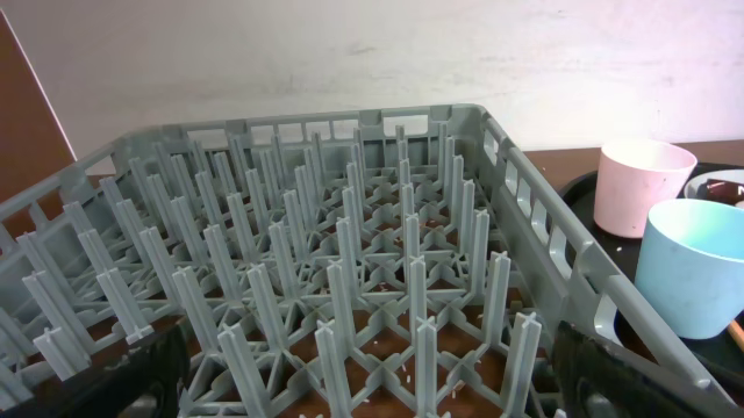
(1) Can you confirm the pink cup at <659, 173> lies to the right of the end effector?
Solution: yes
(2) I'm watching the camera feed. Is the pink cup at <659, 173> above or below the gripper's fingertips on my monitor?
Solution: above
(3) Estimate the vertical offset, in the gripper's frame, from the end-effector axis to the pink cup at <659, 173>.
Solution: down: 45 millimeters
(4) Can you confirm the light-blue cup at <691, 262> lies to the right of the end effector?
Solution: yes
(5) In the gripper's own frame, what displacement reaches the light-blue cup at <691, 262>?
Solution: right: 207 millimeters / down: 65 millimeters / forward: 132 millimeters
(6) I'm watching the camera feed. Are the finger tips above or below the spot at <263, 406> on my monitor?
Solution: above
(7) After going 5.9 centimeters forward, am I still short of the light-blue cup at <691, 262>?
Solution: yes
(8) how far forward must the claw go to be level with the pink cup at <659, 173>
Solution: ~242 millimeters
